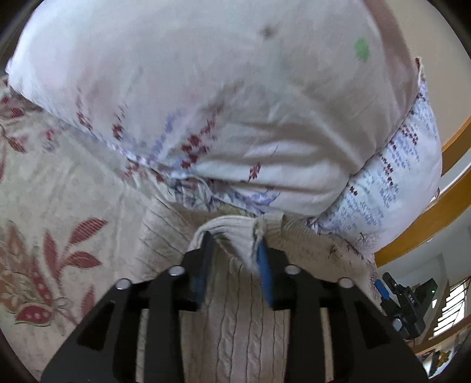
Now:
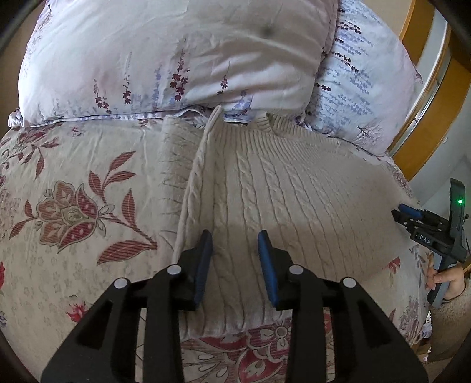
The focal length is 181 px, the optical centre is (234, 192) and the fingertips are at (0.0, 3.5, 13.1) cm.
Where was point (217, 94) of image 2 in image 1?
[239, 181]
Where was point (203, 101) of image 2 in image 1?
[217, 178]
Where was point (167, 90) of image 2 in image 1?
[175, 150]
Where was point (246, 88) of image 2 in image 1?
[278, 186]
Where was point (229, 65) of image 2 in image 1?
[273, 152]
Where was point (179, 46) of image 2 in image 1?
[220, 96]
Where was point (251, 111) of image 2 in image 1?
[268, 207]
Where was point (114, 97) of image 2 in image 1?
[100, 124]
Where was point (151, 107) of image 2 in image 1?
[147, 157]
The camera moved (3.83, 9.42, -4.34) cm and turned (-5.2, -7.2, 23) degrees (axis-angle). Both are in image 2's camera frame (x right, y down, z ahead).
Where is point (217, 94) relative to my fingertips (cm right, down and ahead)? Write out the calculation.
Match in image 1: (239, 181)
Lens distortion: too large to triangulate
Depth ≈ 20.3 cm
Right of the camera ≈ -2.2 cm
Down from the camera ≈ -12.4 cm
Offset = (right, down, depth) − fingertips = (-2.2, -12.4, 20.3) − (0.0, 3.5, 13.1) = (-2.2, -15.9, 7.2) cm
Would the fingertips close on that exact spot? no
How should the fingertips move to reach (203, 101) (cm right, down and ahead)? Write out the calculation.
Match in image 1: (217, 178)
Lens distortion: too large to triangulate
Depth ≈ 21.3 cm
Right of the camera ≈ -4.0 cm
Down from the camera ≈ -11.9 cm
Offset = (right, down, depth) − fingertips = (-4.0, -11.9, 21.3) − (0.0, 3.5, 13.1) = (-4.0, -15.4, 8.2) cm
Would the fingertips close on that exact spot? no
